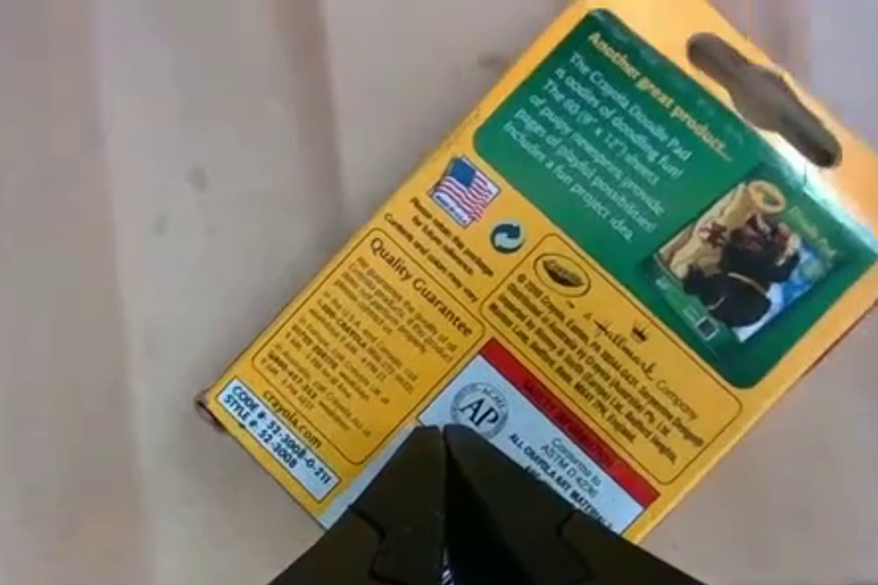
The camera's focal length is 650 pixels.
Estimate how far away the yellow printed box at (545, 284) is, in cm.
10.3
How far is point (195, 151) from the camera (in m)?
0.119
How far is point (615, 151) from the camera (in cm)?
10.4
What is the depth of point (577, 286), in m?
0.104
